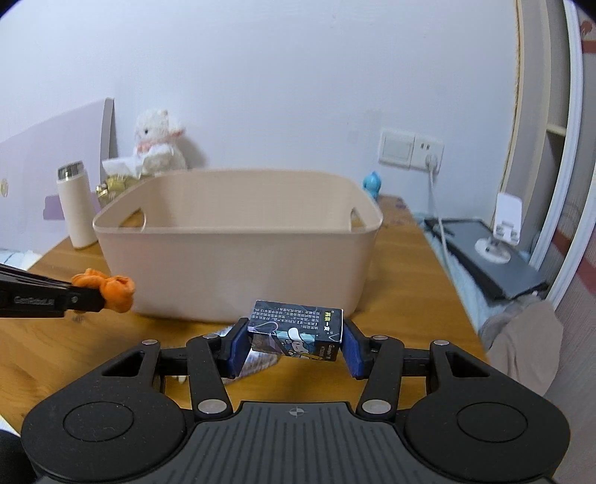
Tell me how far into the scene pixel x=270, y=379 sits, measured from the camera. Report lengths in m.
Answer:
It's about 0.238 m away.
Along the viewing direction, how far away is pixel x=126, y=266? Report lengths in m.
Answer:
The depth is 0.237 m.
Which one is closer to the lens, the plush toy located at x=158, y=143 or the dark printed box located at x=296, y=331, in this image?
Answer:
The dark printed box is closest.
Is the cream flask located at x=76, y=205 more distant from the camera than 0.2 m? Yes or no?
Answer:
Yes.
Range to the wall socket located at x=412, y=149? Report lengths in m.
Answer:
Maybe 0.631 m.
